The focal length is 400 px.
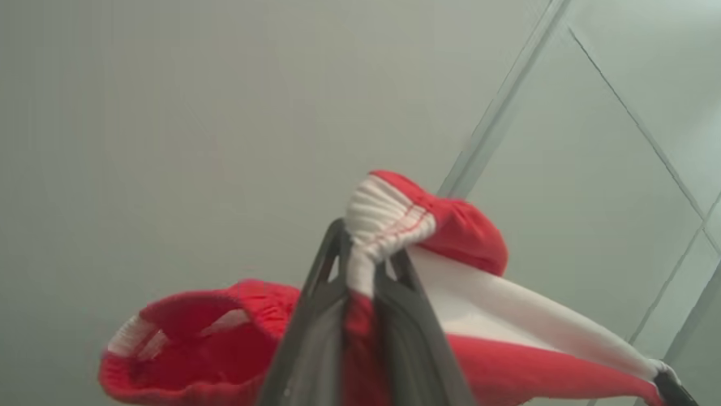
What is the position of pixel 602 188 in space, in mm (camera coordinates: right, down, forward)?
(579, -34, 936)

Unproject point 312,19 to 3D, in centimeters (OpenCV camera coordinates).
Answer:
(-6.3, -24.1, 52.3)

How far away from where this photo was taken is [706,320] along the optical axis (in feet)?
3.636

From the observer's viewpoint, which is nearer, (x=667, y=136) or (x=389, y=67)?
(x=389, y=67)

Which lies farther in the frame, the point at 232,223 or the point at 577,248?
the point at 577,248

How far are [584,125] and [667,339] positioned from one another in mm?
924

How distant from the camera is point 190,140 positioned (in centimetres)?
50.7

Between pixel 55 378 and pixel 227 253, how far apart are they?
0.922 feet

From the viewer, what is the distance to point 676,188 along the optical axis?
1.093m

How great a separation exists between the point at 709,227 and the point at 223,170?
145.0 centimetres

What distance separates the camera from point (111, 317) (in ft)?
1.766

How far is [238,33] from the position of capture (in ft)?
1.607

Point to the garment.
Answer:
(497, 369)

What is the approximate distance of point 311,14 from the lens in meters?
0.520

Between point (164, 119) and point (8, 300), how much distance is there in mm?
292

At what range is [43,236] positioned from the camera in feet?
1.545

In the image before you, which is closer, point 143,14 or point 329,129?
point 143,14

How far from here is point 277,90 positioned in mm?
534
